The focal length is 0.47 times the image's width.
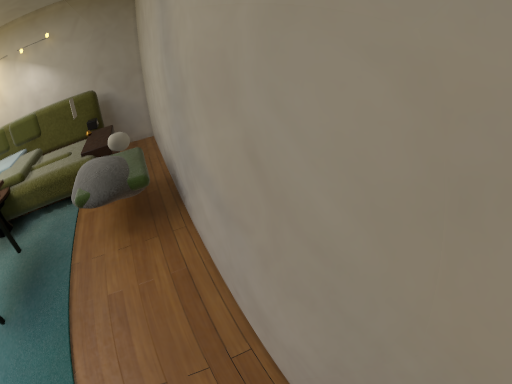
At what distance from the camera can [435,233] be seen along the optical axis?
0.202 meters

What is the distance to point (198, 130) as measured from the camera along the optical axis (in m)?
0.935

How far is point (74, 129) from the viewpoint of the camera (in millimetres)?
2902

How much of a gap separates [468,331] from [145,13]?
107.58 inches

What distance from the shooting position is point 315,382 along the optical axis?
0.638m

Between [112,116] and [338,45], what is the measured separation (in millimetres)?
4251

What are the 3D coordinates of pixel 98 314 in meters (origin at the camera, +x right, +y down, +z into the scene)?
(-1.084, 0.843, 1.257)

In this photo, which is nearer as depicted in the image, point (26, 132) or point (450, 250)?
point (450, 250)

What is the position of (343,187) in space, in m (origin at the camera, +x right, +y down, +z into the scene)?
(0.121, -0.006, 0.318)

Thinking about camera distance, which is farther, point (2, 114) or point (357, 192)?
point (2, 114)

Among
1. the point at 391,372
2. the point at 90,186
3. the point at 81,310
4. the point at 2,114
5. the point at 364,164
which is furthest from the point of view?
the point at 2,114

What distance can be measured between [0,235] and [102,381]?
7.880ft

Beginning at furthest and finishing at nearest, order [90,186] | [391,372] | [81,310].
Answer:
1. [90,186]
2. [81,310]
3. [391,372]

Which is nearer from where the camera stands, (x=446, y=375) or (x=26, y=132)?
(x=446, y=375)

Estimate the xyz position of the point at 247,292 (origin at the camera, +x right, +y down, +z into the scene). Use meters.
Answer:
(-0.039, 0.464, 1.044)

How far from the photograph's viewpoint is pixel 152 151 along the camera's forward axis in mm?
3424

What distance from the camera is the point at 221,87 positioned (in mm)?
592

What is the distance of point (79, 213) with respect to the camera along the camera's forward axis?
218.6cm

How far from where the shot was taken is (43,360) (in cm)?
84.7

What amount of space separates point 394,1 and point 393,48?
5.1 cm

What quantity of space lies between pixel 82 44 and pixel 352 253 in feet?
14.368

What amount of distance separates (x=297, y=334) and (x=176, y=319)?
968 mm

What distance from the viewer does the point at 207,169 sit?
98.4 cm
